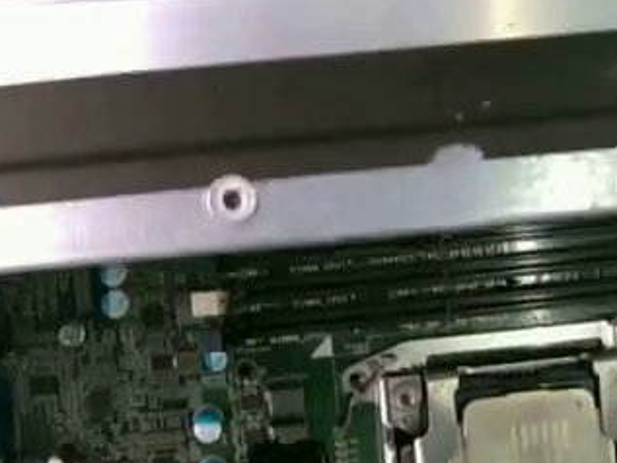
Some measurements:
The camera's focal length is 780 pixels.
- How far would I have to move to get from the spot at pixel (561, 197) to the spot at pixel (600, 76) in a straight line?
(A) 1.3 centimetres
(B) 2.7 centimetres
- (A)
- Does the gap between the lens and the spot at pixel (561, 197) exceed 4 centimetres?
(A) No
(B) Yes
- (B)
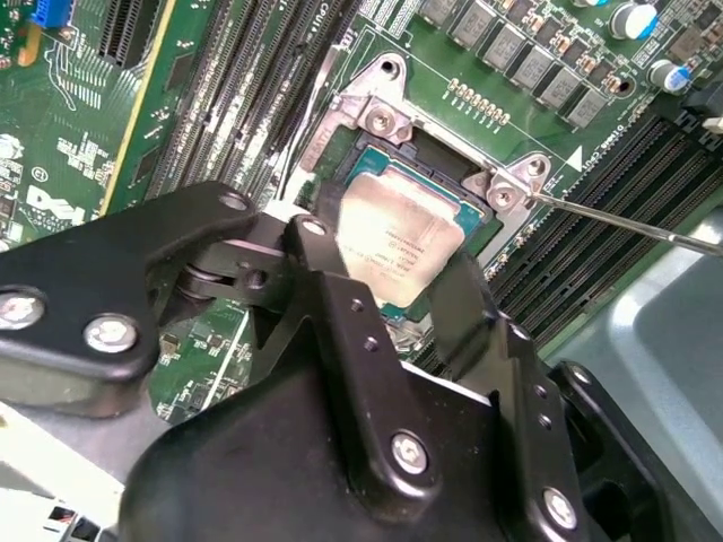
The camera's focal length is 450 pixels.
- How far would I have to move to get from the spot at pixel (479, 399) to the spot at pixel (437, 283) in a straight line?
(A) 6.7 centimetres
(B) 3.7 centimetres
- (A)
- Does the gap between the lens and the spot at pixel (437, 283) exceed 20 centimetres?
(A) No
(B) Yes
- (A)
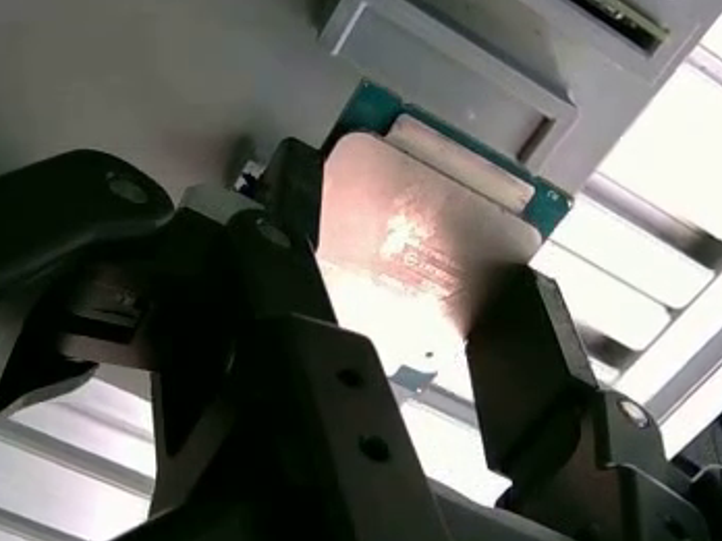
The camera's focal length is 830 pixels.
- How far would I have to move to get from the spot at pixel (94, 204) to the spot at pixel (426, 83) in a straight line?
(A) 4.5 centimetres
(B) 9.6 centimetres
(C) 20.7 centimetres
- (B)
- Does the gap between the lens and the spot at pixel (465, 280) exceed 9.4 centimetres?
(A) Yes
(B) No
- (A)
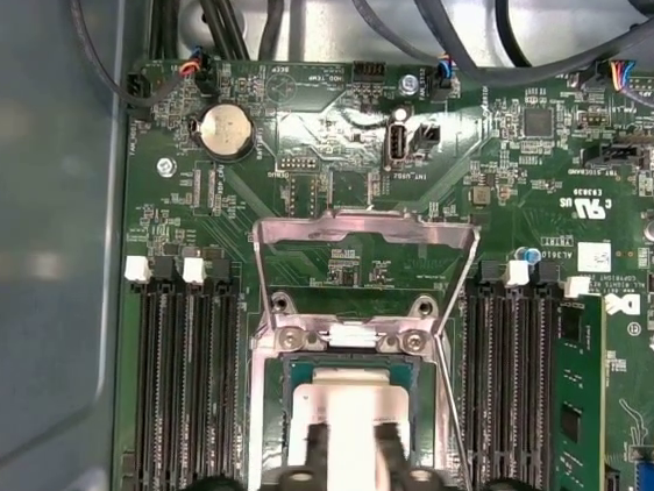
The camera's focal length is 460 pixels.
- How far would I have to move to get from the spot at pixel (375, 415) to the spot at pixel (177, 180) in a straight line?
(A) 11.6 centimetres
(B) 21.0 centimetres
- (A)
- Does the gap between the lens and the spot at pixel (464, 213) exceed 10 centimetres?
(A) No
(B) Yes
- (B)
